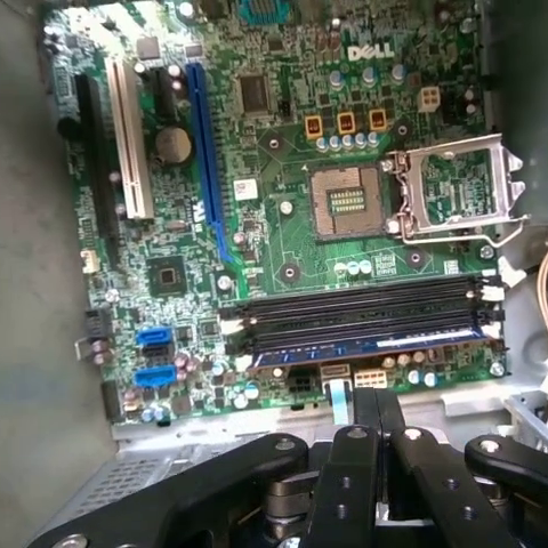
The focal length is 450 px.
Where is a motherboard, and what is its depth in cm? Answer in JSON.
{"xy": [285, 228], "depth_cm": 26.3}
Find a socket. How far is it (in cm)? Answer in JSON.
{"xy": [346, 204], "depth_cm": 26.2}
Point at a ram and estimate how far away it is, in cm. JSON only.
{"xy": [370, 339], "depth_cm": 26.2}
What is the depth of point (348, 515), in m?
0.078
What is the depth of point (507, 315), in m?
0.282
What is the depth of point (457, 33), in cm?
25.7
